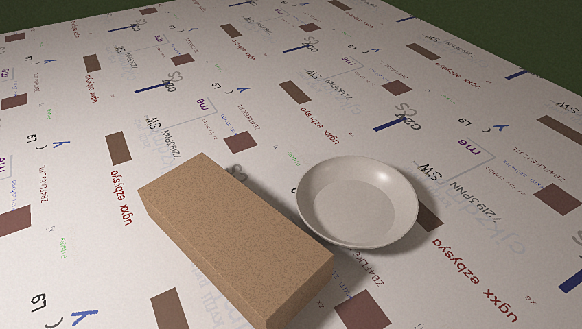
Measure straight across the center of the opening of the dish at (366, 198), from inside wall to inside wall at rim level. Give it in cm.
Approximately 14.0 cm
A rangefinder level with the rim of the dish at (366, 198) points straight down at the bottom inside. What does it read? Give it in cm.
Approximately 2.4 cm
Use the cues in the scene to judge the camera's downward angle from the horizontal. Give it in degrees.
Approximately 44 degrees
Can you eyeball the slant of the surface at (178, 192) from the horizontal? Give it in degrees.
Approximately 0 degrees
